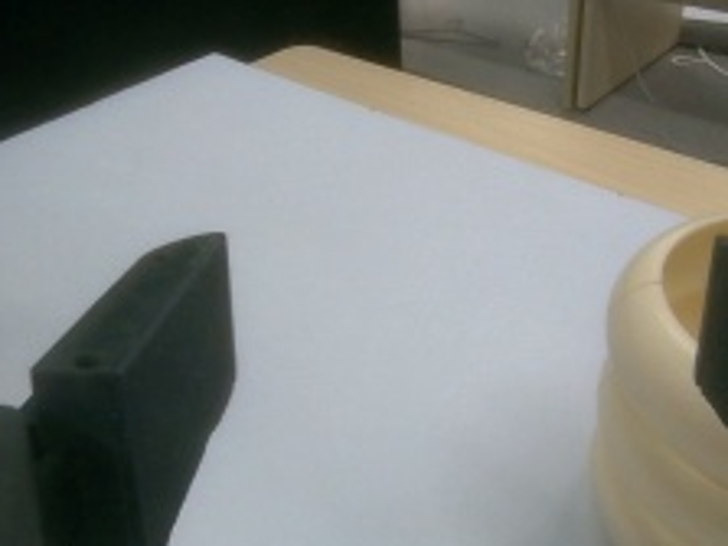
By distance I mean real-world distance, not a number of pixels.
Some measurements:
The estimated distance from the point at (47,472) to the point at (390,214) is 0.351 meters.
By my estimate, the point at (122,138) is 0.519 meters from the camera.
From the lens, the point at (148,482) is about 0.074 meters away.
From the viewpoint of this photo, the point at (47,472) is 0.069 meters away.
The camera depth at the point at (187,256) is 0.092 meters.
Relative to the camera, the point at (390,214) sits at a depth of 0.413 meters.
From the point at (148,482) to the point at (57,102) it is 1.049 meters.
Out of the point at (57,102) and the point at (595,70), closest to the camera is the point at (57,102).
